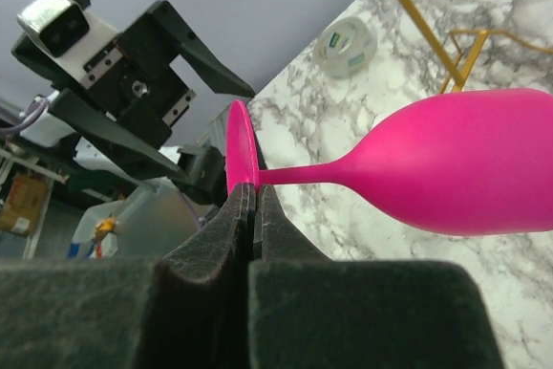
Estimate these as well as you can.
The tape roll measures 10.3 cm across.
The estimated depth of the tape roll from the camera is 70.6 cm.
